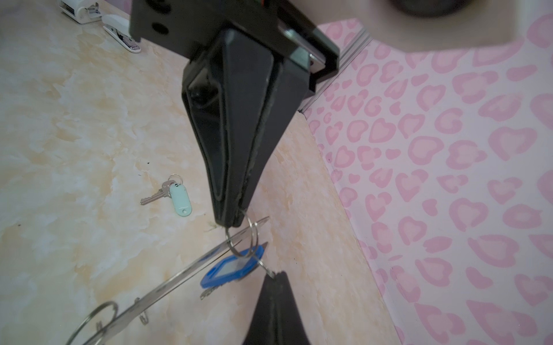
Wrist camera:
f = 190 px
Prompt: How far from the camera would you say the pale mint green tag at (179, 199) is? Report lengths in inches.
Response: 10.8 inches

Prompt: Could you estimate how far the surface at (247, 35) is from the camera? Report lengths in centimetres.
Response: 7.4 centimetres

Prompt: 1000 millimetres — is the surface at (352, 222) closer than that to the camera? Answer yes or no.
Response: yes

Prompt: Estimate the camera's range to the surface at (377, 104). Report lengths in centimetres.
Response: 59.6 centimetres

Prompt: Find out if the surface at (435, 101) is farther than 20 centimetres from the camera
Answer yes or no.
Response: yes

